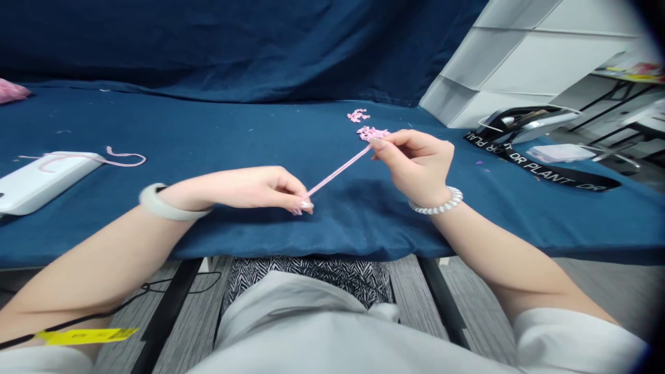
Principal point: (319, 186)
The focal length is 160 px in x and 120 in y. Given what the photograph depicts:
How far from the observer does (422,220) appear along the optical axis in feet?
0.870

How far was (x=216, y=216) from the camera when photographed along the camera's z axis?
234 mm

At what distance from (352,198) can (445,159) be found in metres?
0.152

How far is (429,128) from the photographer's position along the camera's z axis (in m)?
0.514

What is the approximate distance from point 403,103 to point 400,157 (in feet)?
2.028

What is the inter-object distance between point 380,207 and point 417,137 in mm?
160

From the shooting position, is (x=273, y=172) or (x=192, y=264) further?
(x=192, y=264)

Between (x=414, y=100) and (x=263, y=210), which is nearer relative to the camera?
(x=263, y=210)

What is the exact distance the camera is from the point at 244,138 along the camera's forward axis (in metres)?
0.390

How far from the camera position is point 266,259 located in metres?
0.394

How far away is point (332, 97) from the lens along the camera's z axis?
613mm

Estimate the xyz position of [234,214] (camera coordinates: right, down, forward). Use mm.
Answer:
(-123, 55, 238)

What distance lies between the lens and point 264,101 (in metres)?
0.564

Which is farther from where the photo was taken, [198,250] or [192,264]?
[192,264]

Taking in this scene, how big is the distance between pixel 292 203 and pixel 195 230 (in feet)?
0.516

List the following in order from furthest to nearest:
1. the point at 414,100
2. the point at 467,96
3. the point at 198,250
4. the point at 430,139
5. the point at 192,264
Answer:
the point at 414,100
the point at 467,96
the point at 192,264
the point at 198,250
the point at 430,139

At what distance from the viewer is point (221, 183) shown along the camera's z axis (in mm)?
151

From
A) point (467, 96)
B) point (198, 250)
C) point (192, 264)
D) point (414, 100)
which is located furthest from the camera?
point (414, 100)

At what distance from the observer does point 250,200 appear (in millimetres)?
160

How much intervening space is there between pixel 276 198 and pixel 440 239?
0.834 ft

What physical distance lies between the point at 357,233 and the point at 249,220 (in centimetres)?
15.8

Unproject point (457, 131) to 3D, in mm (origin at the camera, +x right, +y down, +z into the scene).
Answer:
(426, -225, 504)

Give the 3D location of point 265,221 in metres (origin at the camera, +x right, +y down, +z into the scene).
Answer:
(-0.079, 0.067, 0.238)
